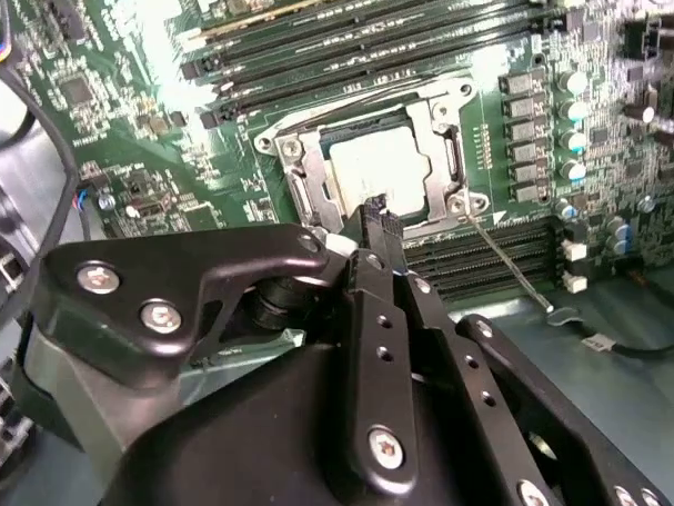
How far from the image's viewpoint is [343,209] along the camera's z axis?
21.5 centimetres

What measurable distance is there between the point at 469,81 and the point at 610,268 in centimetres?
13.2

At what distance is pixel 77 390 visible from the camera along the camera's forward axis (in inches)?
2.64

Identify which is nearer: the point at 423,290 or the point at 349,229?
the point at 423,290

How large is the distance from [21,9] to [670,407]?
0.310 meters

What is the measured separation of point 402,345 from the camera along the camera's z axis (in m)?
0.092

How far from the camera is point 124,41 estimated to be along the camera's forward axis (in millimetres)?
186

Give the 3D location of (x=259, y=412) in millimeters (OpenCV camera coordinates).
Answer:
(-12, 25, 69)

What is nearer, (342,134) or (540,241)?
(342,134)

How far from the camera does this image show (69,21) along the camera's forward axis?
0.183 metres

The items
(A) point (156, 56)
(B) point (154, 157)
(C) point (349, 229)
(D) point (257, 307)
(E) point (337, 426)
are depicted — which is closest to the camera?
(E) point (337, 426)

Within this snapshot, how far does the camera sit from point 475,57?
0.614 feet

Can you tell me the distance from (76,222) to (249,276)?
19.3 cm

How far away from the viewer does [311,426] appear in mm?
71

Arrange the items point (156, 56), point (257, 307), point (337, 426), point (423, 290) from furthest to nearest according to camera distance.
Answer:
1. point (156, 56)
2. point (423, 290)
3. point (257, 307)
4. point (337, 426)

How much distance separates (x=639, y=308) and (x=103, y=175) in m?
0.274

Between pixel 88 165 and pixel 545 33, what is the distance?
21.6 centimetres

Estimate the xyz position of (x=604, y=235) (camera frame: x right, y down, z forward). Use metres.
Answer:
(0.140, -0.009, 0.228)

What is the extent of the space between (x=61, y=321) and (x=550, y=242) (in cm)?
22.0

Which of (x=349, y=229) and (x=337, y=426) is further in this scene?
(x=349, y=229)

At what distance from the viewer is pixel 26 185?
23.1 cm

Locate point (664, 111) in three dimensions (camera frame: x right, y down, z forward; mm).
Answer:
(149, -64, 197)

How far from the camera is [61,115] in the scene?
0.201 metres
